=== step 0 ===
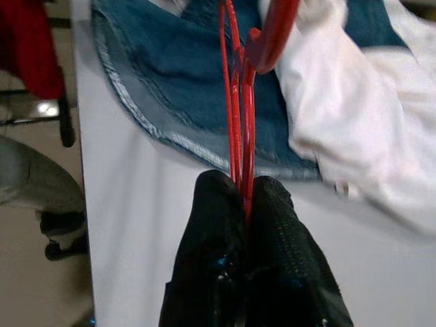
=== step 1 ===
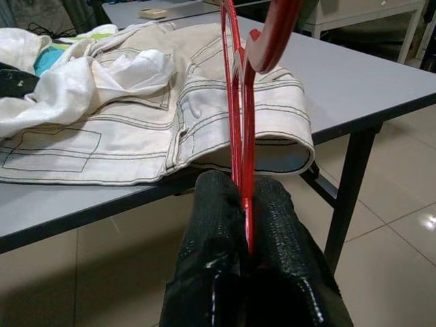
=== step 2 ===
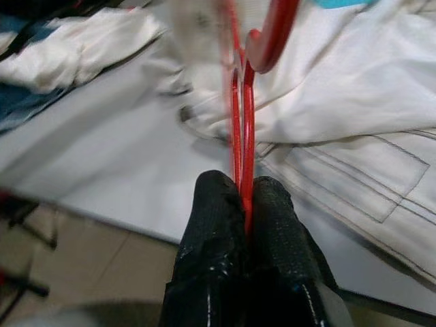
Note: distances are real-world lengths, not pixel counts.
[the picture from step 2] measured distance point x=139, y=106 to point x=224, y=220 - 352 mm
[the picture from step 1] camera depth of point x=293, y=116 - 204 mm
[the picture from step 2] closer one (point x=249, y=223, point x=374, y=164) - point x=249, y=223
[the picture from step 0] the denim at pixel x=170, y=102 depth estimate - 283 mm
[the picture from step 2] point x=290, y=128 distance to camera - 203 mm
